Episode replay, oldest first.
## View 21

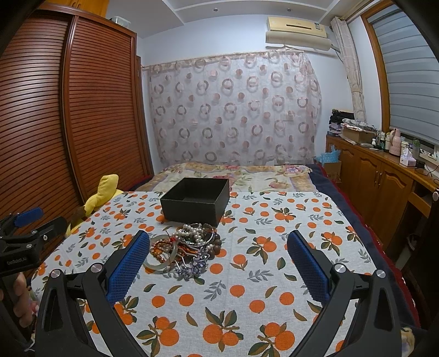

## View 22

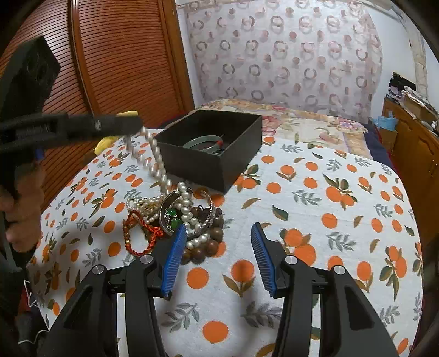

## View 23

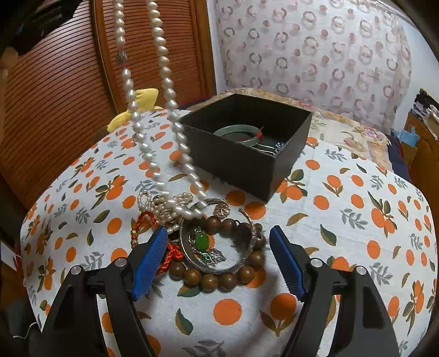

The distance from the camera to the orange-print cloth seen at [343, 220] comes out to 0.4 ft.
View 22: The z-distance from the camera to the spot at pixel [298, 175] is 0.7 ft.
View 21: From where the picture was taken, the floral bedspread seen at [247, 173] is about 4.6 ft away.
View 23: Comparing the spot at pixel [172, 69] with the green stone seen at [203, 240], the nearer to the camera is the green stone seen at [203, 240].
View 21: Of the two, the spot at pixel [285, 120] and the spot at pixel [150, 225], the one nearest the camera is the spot at pixel [150, 225].
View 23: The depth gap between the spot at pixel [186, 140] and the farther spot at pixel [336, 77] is 3.2 ft.
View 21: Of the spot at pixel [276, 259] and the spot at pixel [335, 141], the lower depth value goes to the spot at pixel [276, 259].
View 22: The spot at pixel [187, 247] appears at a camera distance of 0.5 ft.
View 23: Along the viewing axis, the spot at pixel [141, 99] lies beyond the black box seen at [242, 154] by 1.2 ft.
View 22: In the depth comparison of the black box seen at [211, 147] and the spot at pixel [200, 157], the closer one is the spot at pixel [200, 157].
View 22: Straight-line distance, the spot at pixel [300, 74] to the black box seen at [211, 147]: 6.2 ft.
